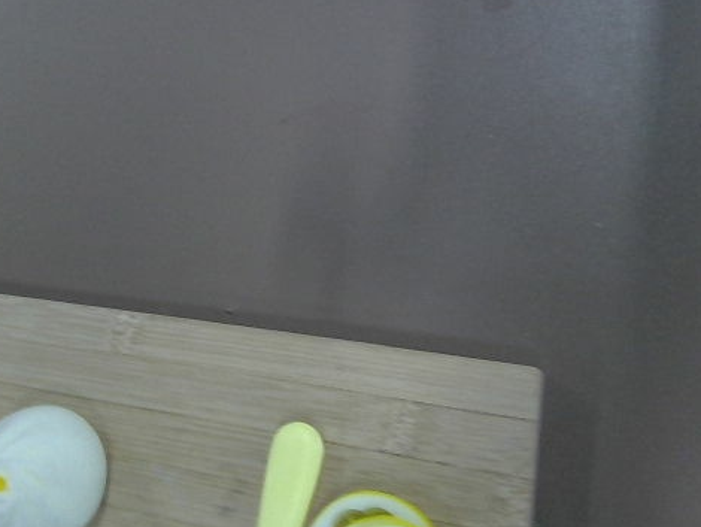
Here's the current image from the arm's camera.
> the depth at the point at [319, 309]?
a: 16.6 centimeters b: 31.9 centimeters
b
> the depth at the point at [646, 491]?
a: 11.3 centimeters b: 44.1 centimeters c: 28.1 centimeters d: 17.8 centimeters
c
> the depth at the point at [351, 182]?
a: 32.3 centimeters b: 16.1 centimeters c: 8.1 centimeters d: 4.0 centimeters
a
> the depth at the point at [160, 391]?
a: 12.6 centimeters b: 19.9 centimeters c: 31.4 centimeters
c
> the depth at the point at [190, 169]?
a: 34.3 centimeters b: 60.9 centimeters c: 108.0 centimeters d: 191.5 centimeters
a
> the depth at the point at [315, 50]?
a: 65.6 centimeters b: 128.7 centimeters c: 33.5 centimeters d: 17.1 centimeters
c
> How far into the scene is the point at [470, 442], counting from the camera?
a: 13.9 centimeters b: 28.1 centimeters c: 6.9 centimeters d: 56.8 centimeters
b
